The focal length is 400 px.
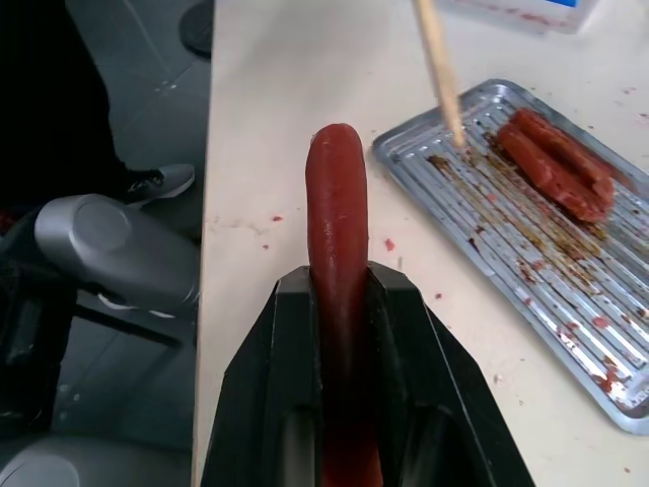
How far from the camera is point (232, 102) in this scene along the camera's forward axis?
1.077 feet

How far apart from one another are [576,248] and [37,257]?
0.455 meters

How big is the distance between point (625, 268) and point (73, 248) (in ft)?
1.445

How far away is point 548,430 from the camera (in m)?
0.203

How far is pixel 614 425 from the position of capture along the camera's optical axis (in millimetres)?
202

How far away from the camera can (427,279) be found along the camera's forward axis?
24.8 cm

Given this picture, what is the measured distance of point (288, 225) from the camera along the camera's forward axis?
0.880 feet

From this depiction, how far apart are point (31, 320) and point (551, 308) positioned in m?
0.407

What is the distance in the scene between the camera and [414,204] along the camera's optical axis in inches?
10.73

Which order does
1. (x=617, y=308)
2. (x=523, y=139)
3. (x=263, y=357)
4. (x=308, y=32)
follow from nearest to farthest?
1. (x=263, y=357)
2. (x=617, y=308)
3. (x=523, y=139)
4. (x=308, y=32)

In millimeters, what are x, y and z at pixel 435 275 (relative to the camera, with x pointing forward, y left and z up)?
(249, -74, -19)

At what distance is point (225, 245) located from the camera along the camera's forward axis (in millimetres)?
264

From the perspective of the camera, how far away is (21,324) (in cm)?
34.4

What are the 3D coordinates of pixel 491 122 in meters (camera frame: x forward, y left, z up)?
(0.293, -0.130, 0.091)

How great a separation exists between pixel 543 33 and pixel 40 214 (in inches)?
19.83

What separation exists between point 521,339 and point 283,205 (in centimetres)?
16.9

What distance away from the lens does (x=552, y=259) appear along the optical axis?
0.240 meters

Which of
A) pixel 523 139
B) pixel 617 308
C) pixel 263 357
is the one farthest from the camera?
pixel 523 139

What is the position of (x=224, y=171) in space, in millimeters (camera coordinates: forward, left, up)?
(293, 67, 53)

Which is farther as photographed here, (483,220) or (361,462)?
(483,220)

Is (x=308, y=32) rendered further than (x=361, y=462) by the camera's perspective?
Yes

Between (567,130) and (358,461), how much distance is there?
0.955 ft
